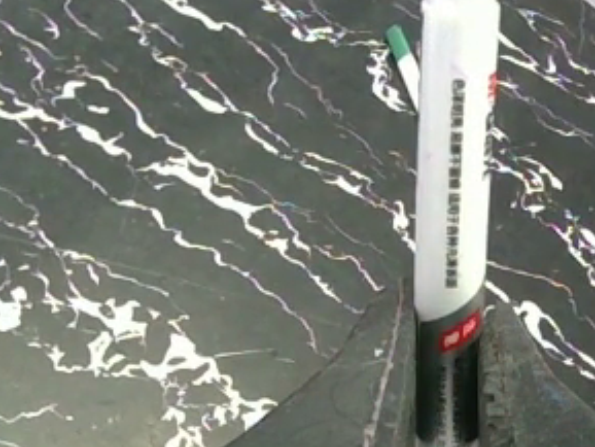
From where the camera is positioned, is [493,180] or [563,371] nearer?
[563,371]

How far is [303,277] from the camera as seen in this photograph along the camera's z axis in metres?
0.506

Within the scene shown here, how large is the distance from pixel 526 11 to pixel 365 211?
276 millimetres

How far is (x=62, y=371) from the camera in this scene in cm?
44.5

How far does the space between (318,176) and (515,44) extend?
232 millimetres

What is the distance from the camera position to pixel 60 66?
0.554 m

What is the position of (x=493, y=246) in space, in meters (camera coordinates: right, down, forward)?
(0.125, 0.014, 0.554)

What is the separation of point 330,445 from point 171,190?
44.2 centimetres

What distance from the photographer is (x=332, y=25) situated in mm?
638

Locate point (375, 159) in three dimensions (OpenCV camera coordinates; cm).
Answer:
(5.2, -4.1, 57.2)

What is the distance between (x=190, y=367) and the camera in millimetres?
460

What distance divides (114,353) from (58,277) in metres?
0.050

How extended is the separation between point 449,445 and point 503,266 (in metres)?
0.427

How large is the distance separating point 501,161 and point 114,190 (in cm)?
25.4

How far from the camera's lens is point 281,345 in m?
0.479

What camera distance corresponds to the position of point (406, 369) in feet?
0.366

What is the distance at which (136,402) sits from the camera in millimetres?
443

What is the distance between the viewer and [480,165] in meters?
0.116

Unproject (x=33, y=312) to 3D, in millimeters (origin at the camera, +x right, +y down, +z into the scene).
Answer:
(-123, 42, 458)

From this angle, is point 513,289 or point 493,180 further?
point 493,180
